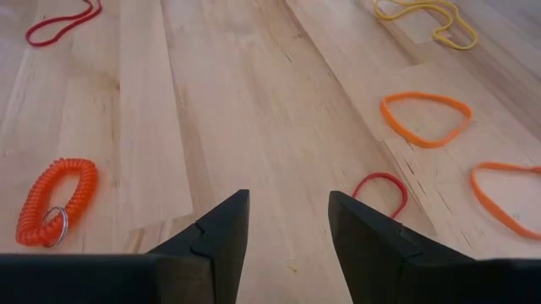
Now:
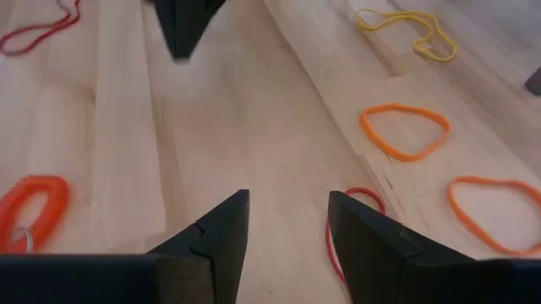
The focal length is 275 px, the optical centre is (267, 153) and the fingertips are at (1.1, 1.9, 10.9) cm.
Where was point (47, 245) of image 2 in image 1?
[80, 224]
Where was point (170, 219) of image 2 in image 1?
[196, 202]
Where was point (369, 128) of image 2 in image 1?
[390, 115]
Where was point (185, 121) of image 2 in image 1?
[207, 107]
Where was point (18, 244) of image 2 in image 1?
[54, 222]
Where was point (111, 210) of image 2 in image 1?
[138, 192]
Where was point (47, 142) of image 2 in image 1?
[76, 128]
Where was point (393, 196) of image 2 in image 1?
[415, 181]
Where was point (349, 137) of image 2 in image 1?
[369, 123]
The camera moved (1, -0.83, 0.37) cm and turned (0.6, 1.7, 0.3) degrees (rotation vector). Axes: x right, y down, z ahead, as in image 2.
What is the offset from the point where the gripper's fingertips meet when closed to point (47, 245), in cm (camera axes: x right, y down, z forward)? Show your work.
In image 1: (80, 224)
Lens distortion: small
Corrected for the turn = (80, 224) rotated by (-0.6, -1.7, -0.3) degrees = (68, 230)
Disparity in x = 68 − 47 = 21 px
Pixels from centre = 68 − 267 = -199 px
Depth = (focal length × move right − pixels from centre × move ahead) / disparity = (275 × 1 − (-199) × 0.37) / 21 = (275 − (-73.63)) / 21 = 348.63 / 21 = 16.6 cm
Right of the camera ≈ -13.5 cm
Down from the camera ≈ 5.6 cm
From the fingertips = (right, down, depth) − fingertips = (-13.5, 5.6, 16.6) − (1.1, 1.9, 10.9) = (-14.6, 3.7, 5.7) cm
Between the fingers? no
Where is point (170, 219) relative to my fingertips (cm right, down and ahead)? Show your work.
In image 1: (196, 202)
Lens distortion: small
Corrected for the turn = (196, 202) rotated by (-0.6, -1.7, -0.3) degrees = (187, 206)
Disparity in x = 187 − 170 = 17 px
Pixels from centre = 187 − 267 = -80 px
Depth = (focal length × move right − pixels from centre × move ahead) / disparity = (275 × 1 − (-80) × 0.37) / 17 = (275 − (-29.6)) / 17 = 304.6 / 17 = 17.9 cm
Right of the camera = (x − centre x) × depth / focal length = (170 − 267) × 17.9 / 275 = -6.3 cm
Down from the camera = (y − centre y) × depth / focal length = (219 − 153) × 17.9 / 275 = 4.3 cm
From the fingertips = (right, down, depth) − fingertips = (-6.3, 4.3, 17.9) − (1.1, 1.9, 10.9) = (-7.4, 2.4, 7.0) cm
Between the fingers? no
